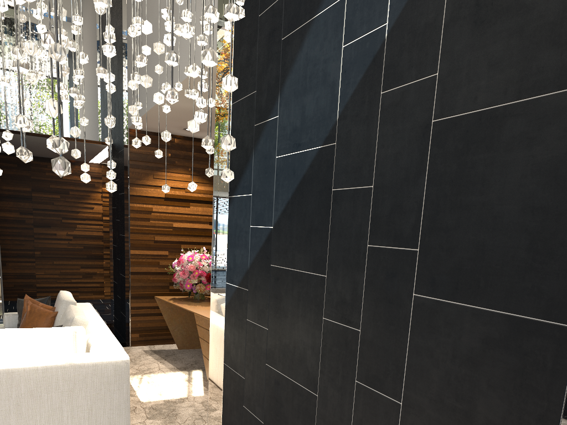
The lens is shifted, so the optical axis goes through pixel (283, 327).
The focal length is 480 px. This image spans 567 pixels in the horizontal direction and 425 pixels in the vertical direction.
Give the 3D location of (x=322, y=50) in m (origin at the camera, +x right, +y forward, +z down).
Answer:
(0.17, 2.06, -1.19)

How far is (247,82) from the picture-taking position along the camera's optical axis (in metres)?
2.75

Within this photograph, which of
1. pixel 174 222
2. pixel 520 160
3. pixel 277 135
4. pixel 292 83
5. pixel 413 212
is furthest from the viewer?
pixel 174 222

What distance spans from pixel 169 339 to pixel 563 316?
19.6 feet

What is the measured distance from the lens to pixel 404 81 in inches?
64.1

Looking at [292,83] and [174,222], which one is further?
[174,222]

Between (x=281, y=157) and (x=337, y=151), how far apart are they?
511 millimetres

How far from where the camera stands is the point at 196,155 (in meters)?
6.36

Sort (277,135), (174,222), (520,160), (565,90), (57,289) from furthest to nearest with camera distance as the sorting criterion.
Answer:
1. (57,289)
2. (174,222)
3. (277,135)
4. (520,160)
5. (565,90)

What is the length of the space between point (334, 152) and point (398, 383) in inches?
39.6

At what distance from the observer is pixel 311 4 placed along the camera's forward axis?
212cm

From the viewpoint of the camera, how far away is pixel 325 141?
2.07 meters

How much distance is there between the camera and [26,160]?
1498mm

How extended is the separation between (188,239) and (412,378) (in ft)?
17.6

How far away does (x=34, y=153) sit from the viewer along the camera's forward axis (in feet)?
28.6

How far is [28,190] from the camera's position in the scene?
9.24m

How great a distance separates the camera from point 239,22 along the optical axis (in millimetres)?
2813

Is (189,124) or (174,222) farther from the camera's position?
(174,222)

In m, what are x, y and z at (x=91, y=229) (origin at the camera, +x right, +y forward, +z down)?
(-3.99, 9.89, -2.01)

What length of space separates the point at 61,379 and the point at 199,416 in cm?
127

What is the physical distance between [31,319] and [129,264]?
1682mm

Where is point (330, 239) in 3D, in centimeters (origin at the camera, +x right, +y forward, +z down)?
(20, 207, -38)

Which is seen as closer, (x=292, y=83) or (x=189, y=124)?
(x=189, y=124)
